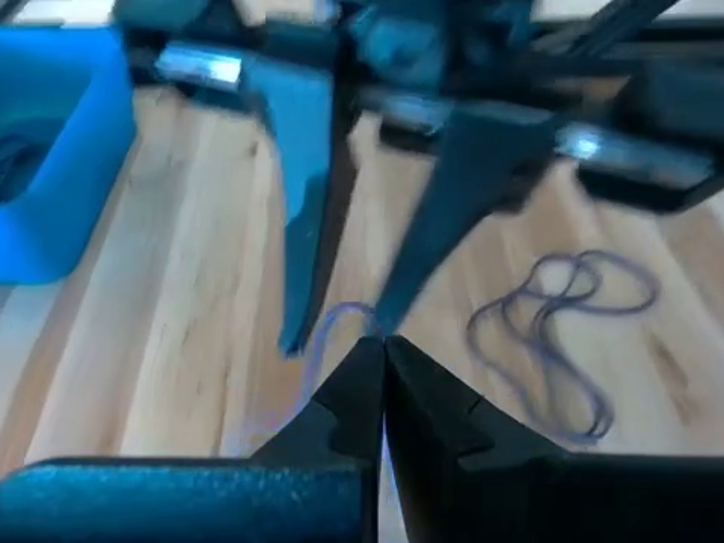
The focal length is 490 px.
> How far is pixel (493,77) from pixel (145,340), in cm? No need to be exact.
21 centimeters.
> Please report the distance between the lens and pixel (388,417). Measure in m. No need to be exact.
0.09 meters.
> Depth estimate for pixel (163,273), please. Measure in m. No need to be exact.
0.29 meters.
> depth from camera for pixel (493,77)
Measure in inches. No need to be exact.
6 inches.
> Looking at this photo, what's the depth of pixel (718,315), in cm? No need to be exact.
28 centimeters.
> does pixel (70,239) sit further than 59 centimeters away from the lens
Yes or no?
No.
